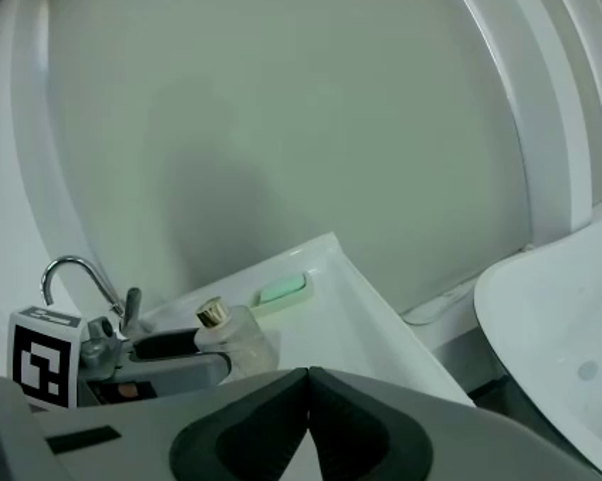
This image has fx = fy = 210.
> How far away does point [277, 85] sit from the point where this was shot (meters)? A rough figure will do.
0.50 m.
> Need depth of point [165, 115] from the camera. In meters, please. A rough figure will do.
The depth is 0.51 m.
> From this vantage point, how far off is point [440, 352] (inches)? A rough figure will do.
About 20 in.
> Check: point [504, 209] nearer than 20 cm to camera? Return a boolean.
False
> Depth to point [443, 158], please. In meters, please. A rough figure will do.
0.55 m from the camera.
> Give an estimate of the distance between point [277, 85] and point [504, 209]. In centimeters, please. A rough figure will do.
Just about 83 cm.
